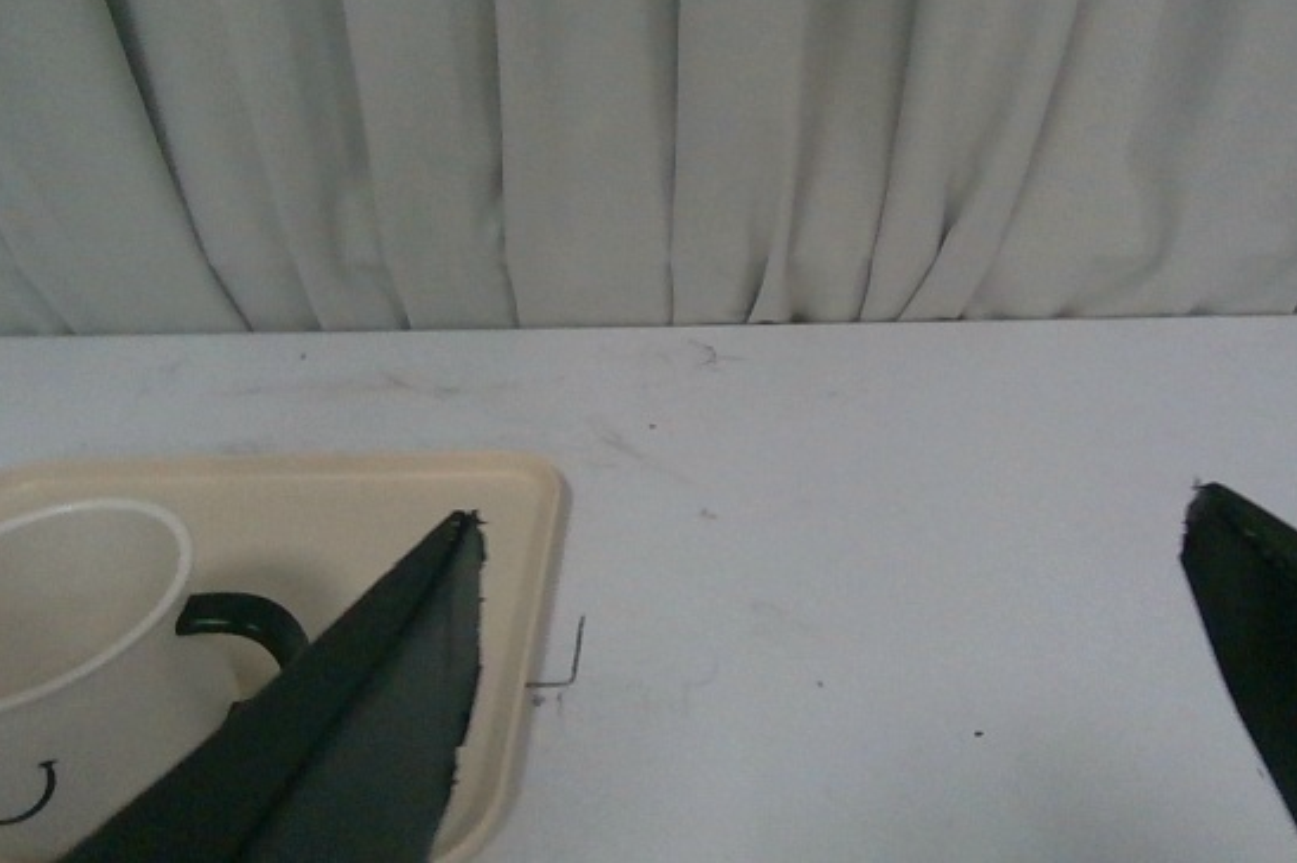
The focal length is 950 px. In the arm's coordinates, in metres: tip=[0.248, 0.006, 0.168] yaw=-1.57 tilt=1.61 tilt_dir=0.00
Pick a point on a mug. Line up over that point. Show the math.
Mug: pixel (91, 683)
Going straight down, the gripper lands: below the image
Offset right in the image ≈ -0.205 m
Offset up in the image ≈ 0.122 m
Image right, in the arm's axes = (cos(yaw), sin(yaw)) = (cos(-1.57), sin(-1.57)) = (0.001, -1.000)
Image up, in the arm's axes = (-sin(yaw), cos(yaw)) = (1.000, 0.001)
Move = offset right × image right + offset up × image up = -0.205 × (0.001, -1.000) + 0.122 × (1.000, 0.001) = (0.122, 0.205) m
Goal = tip + move = (0.248, 0.006) + (0.122, 0.205) = (0.370, 0.211) m
Length of the move = √(0.122² + 0.205²) = 0.239 m
Lined up already (within 0.02 m)? 0.239 ≥ 0.02, so no
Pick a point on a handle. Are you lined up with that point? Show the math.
Handle: pixel (250, 615)
Going straight down, the gripper lands: below the image
Offset right in the image ≈ -0.172 m
Offset up in the image ≈ 0.157 m
Image right, in the arm's axes = (cos(yaw), sin(yaw)) = (cos(-1.57), sin(-1.57)) = (0.001, -1.000)
Image up, in the arm's axes = (-sin(yaw), cos(yaw)) = (1.000, 0.001)
Move = offset right × image right + offset up × image up = -0.172 × (0.001, -1.000) + 0.157 × (1.000, 0.001) = (0.157, 0.172) m
Goal = tip + move = (0.248, 0.006) + (0.157, 0.172) = (0.405, 0.178) m
Length of the move = √(0.157² + 0.172²) = 0.233 m
Lined up (within 0.02 m)? 0.233 ≥ 0.02, so no
